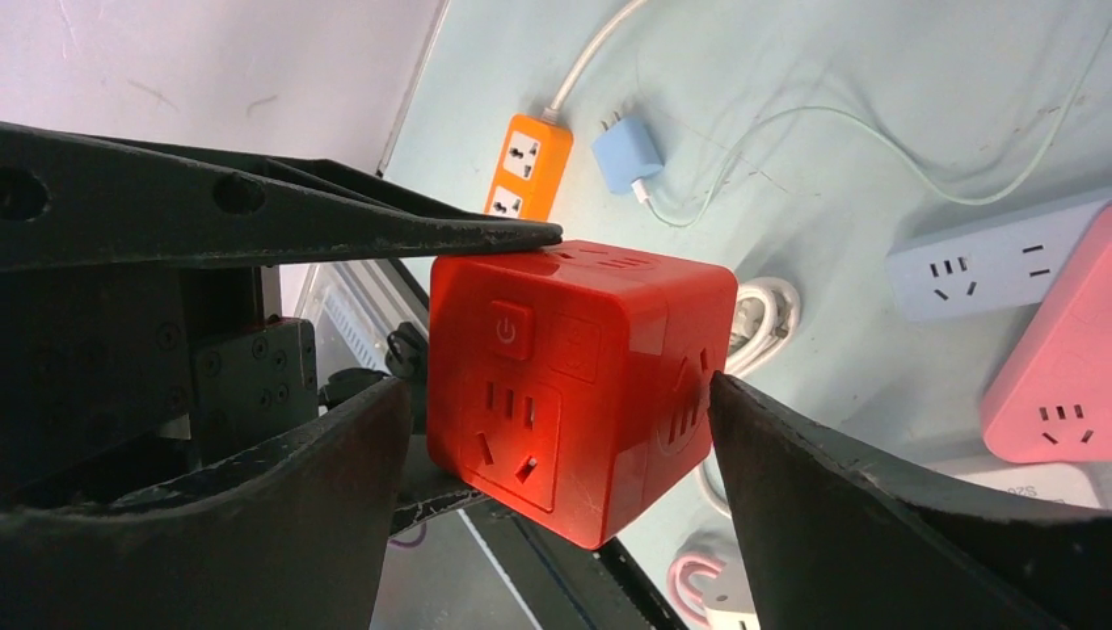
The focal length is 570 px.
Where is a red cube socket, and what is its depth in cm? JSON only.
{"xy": [581, 327], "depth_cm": 11.6}
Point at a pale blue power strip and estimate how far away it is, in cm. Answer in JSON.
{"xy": [978, 268], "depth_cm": 28.8}
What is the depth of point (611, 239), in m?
0.468
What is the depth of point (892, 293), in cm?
34.2
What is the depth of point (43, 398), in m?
0.098
